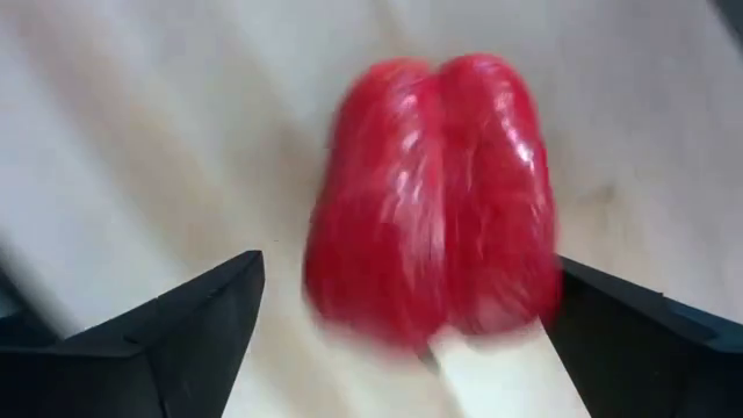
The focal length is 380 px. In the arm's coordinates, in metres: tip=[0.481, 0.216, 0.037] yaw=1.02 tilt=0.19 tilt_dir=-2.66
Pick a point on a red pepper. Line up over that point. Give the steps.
Red pepper: pixel (430, 256)
Where the gripper would land: (406, 272)
Gap right in the image: about 0.006 m
Gap up in the image: about 0.013 m
Image right, in the arm's axes = (cos(yaw), sin(yaw)) = (cos(1.02), sin(1.02)) = (0.523, 0.852)
Image up, in the arm's axes = (-sin(yaw), cos(yaw)) = (-0.852, 0.523)
Move = gap right * image right + gap up * image up = 0.006 * (0.523, 0.852) + 0.013 * (-0.852, 0.523) = (-0.008, 0.012) m
Target = tip + move = (0.481, 0.216) + (-0.008, 0.012) = (0.473, 0.228) m
Length of the move = sqrt((-0.008)^2 + 0.012^2) = 0.014 m
Already lined up (within 0.02 m)? 0.014 < 0.02, so yes
